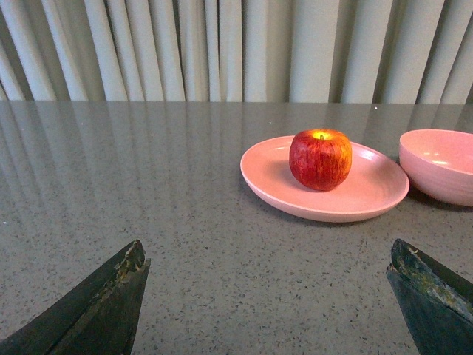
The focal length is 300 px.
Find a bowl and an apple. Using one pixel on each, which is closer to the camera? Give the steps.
Bowl: at (427, 149), depth ≈ 39.1 cm
Apple: at (319, 151), depth ≈ 31.2 cm
Compare the depths: 31.2 < 39.1
Closer: apple
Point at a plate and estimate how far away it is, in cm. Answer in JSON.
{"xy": [375, 186], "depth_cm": 35.8}
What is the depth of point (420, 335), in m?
0.085
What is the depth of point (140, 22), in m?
0.620
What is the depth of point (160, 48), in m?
0.656
